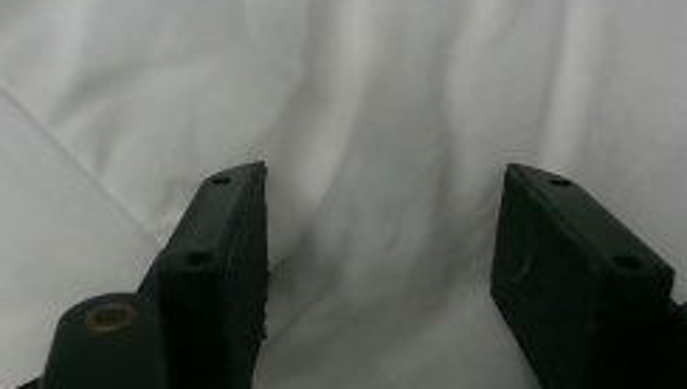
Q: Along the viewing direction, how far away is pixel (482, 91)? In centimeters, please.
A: 15.4 centimeters
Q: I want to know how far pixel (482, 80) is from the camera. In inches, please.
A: 6.1 inches
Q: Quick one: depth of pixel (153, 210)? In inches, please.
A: 5.6 inches
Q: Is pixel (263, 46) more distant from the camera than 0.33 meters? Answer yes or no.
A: no
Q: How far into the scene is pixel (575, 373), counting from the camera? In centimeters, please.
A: 8.1 centimeters
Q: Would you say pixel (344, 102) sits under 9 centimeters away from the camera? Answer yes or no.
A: no
